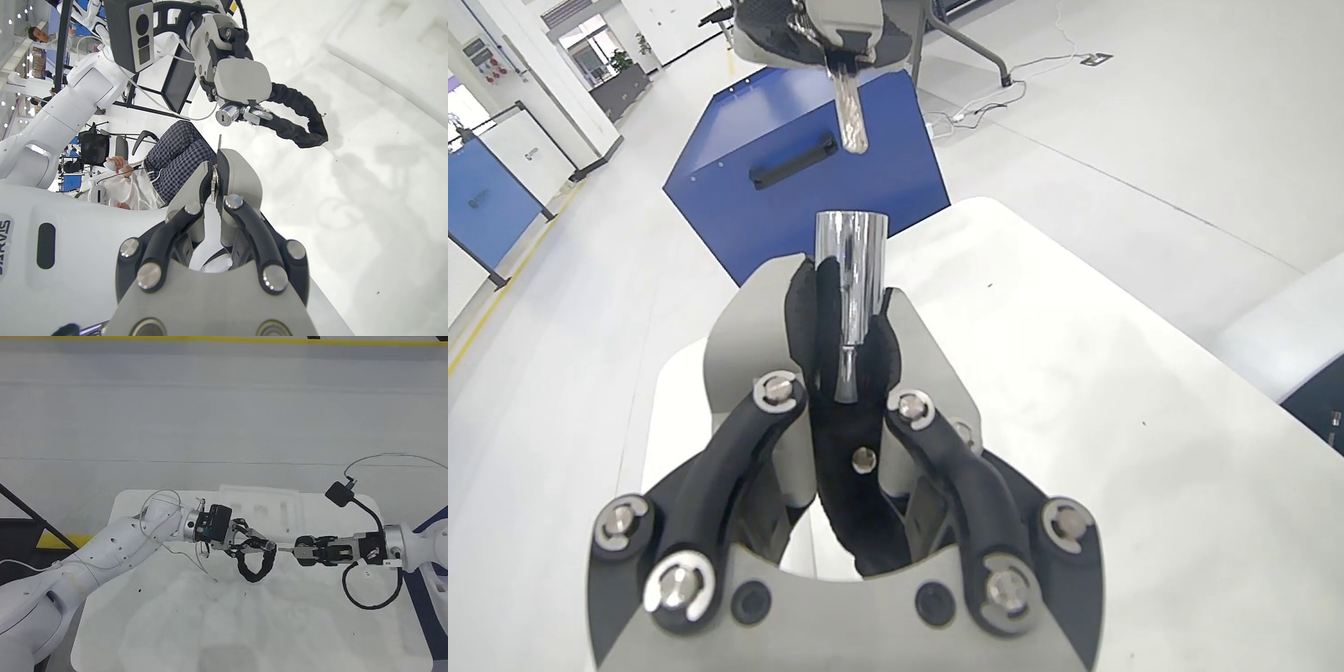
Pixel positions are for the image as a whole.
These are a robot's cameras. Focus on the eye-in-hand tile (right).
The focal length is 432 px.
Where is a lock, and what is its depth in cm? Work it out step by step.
Pixel: (849, 267)
Endpoints: (847, 401), (852, 210)
Apparent size = √((852 − 847)² + (401 − 210)²) = 191 px
Physical size ≈ 4.9 cm
Distance from the camera = focal length × physical size / apparent size = 432 × 4.9 / 191 = 11.1 cm
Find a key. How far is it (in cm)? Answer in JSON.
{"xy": [849, 118], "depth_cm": 13.0}
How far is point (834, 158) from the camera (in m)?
0.652
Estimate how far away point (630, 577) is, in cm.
6.3
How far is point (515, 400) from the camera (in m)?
2.117
